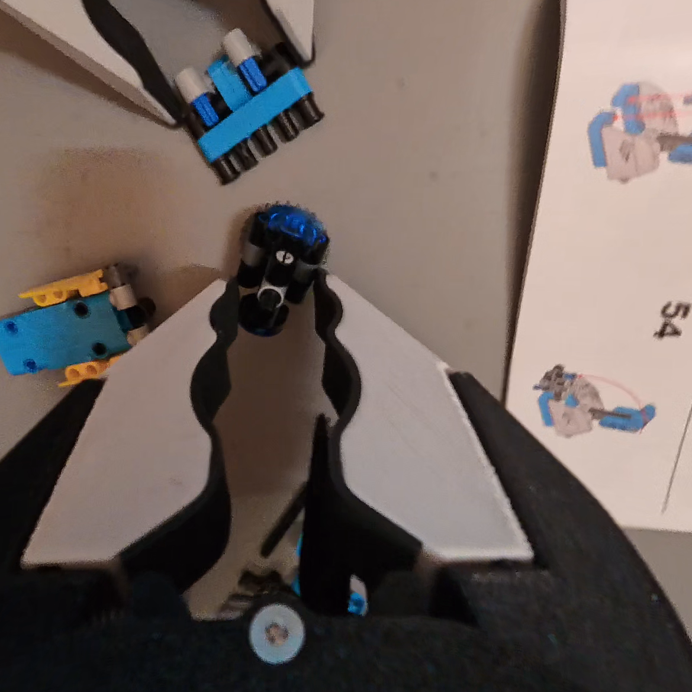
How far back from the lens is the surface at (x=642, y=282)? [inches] Approx. 6.1 in.
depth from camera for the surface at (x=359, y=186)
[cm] Approx. 15.5 cm.
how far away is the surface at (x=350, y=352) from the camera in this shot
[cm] Approx. 10.2 cm.
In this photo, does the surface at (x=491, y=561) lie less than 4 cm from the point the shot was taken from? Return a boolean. False
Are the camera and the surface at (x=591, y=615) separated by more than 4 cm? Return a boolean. True
